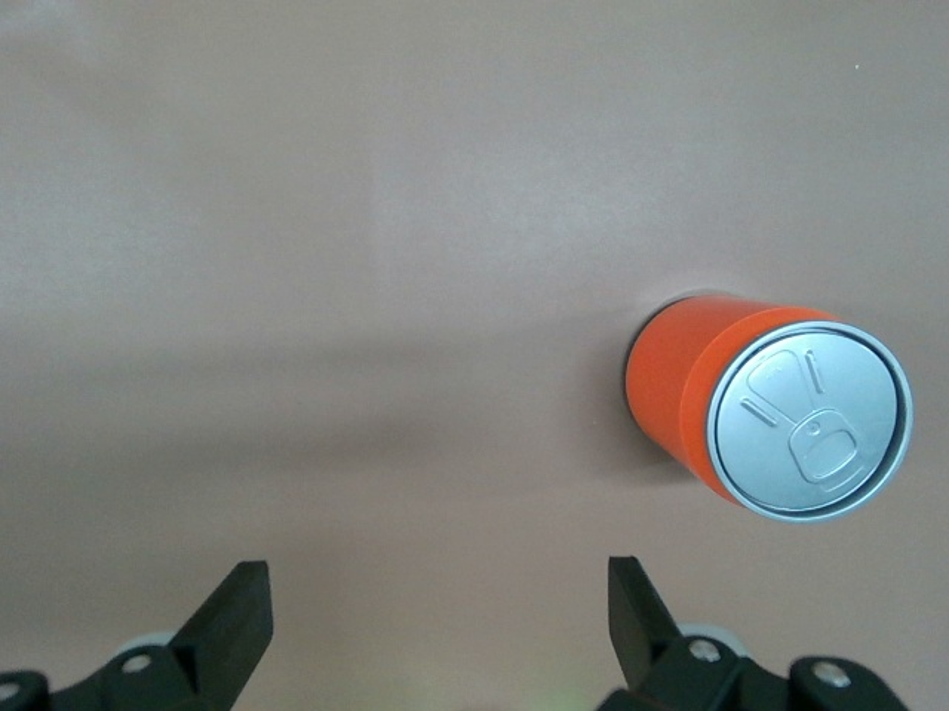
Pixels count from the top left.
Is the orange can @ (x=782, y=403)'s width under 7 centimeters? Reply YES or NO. NO.
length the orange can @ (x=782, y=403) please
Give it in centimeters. Around 25.3 centimeters.
